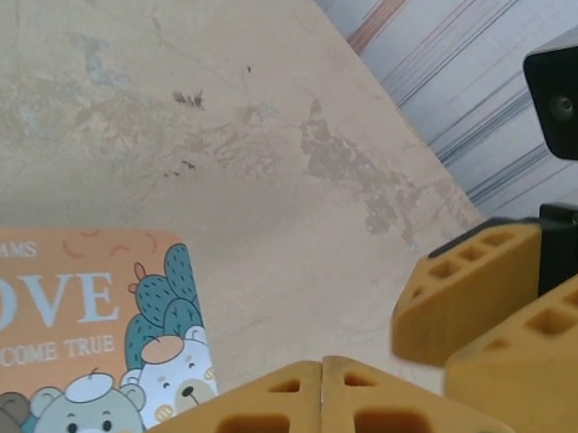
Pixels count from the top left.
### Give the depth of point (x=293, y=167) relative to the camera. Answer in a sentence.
From where the picture was taken, point (x=293, y=167) is about 18.9 in away.

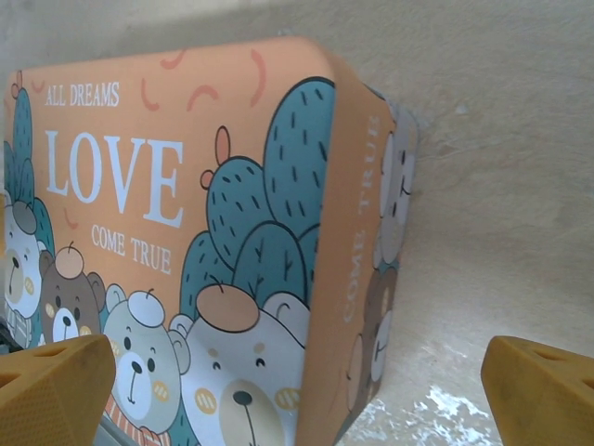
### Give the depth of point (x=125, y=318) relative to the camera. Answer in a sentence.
From where the picture was taken, point (x=125, y=318) is about 4.8 in away.

